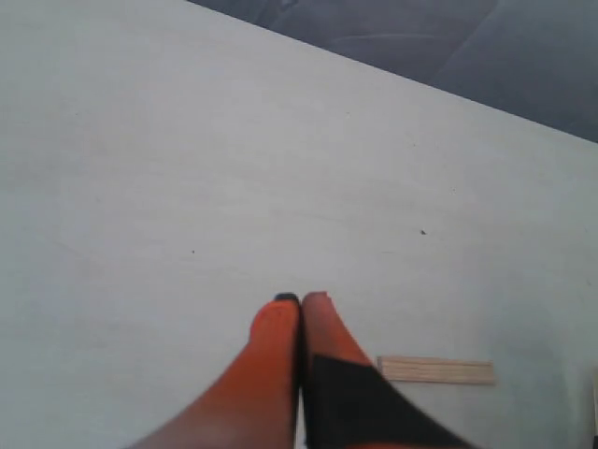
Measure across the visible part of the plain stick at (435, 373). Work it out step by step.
Actual size ≈ 1.9 cm
Endpoints: (435, 382), (436, 358)
Apparent size = √((436 - 435)² + (382 - 358)²) = 24 px
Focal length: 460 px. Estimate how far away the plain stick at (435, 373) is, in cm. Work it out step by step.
Depth = focal length · actual size / apparent size = 460 · 1.9 / 24 = 36.4 cm
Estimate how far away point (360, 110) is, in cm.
49.5
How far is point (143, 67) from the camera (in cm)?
41.6
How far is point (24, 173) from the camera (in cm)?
33.9
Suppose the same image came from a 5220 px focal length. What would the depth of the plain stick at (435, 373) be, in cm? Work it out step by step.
Depth = focal length · actual size / apparent size = 5220 · 1.9 / 24 = 413.2 cm
